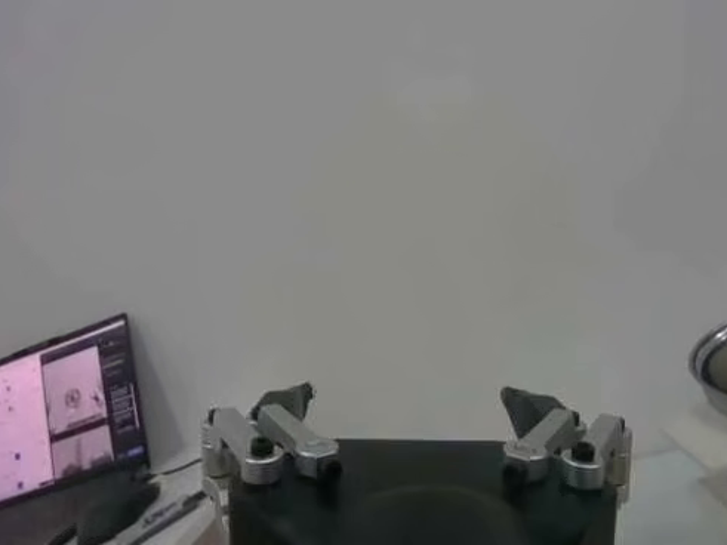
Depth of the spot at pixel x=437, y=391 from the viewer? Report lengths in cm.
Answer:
73.9
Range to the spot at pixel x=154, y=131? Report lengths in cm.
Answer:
83.3
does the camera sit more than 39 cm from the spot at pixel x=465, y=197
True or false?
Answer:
True
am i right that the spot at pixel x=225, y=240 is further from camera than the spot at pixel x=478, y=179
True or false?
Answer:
True
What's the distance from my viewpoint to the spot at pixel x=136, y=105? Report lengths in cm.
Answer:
83.7
